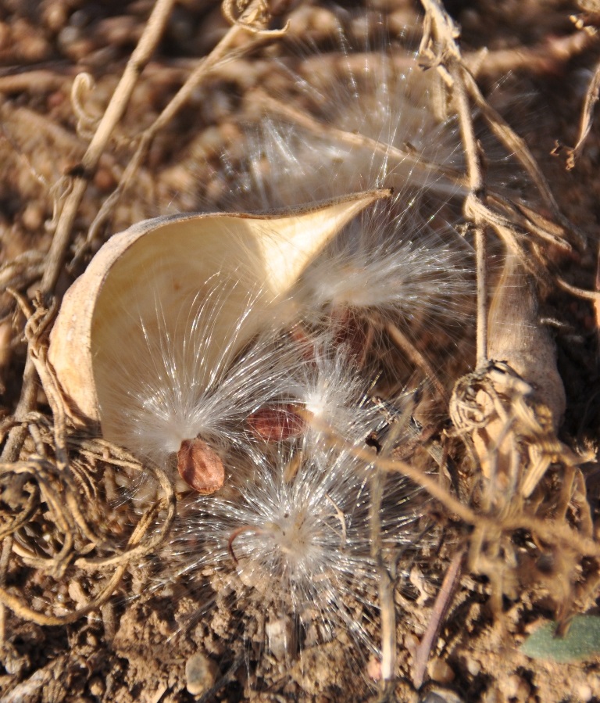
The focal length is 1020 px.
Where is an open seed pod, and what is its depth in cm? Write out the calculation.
Location: (173, 286)
Endpoints: (53, 364), (386, 190)
Size in pixels = sqrt((386 - 53)^2 + (364 - 190)^2) = 376 px
Actual size: about 4.4 cm
Depth = focal length * actual size / size in pixels = 1020 * 4.4 / 376 = 11.9 cm
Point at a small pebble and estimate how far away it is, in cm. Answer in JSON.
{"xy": [200, 673], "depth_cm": 10.8}
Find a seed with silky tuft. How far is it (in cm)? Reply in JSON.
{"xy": [200, 466], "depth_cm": 11.9}
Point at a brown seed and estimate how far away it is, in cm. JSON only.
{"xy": [276, 423], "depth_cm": 12.2}
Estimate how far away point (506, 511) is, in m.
0.11
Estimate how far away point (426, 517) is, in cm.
11.6
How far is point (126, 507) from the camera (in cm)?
11.8
